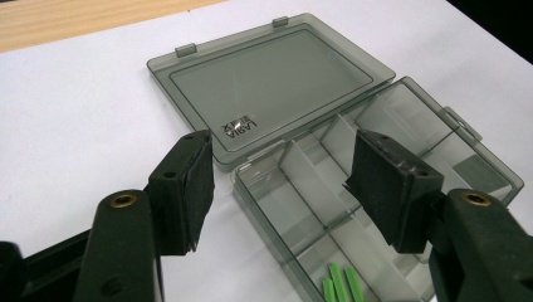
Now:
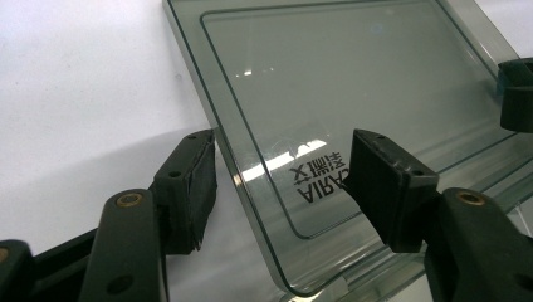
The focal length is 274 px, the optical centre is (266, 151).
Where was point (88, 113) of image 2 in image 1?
[126, 129]
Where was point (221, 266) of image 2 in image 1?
hidden
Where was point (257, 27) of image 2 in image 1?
[201, 73]
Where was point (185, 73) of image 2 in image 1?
[168, 103]
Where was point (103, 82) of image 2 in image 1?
[130, 115]
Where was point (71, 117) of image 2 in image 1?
[119, 132]
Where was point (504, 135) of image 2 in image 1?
[374, 91]
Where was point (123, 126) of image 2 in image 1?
[143, 131]
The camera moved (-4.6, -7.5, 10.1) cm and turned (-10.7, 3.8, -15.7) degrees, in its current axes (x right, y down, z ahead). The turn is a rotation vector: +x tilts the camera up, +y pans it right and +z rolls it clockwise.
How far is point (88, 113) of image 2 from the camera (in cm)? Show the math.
In image 1: (126, 129)
Lens distortion: small
Without the rotation = (126, 129) rotated by (10.7, -3.8, 15.7) degrees = (115, 31)
Shift in y = 31 - 113 = -82 px
Pixels from centre = 31 - 151 = -120 px
Depth = (focal length · move down - pixels from centre · move ahead) / shift = (274 · (-7.5) - (-120) · 10.1) / (-82) = (-2055 - (-1212)) / (-82) = -843 / (-82) = 10.3 cm
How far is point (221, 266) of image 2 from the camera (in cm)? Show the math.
In image 1: hidden, so can't triangulate
Estimated depth ≈ 10.5 cm
